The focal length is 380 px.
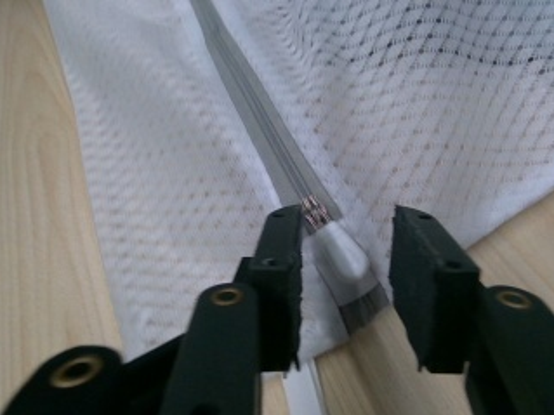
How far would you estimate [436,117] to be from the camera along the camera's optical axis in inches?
5.96

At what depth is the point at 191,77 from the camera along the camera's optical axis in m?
0.20

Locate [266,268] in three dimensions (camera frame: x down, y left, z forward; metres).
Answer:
(0.012, 0.002, 0.073)

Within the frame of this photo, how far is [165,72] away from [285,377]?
159mm

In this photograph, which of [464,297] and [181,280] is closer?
[464,297]

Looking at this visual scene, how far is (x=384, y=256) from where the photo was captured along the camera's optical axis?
12.4 cm

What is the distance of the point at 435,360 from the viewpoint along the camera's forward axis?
0.225 feet

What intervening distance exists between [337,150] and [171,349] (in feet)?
0.38

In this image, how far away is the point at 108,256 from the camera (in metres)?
0.16

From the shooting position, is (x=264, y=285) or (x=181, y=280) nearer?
(x=264, y=285)

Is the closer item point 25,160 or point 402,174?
point 402,174

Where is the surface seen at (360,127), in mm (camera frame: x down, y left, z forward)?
(-34, -36, 158)

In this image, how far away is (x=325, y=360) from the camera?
0.408ft

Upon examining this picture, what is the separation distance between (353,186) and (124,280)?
9.7cm

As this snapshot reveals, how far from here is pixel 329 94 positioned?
6.61 inches

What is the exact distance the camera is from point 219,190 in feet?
0.52

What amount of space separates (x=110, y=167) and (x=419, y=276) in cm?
15.2

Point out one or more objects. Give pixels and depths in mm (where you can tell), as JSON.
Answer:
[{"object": "zipper", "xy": [245, 96], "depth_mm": 183}, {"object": "mesh", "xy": [497, 85]}]
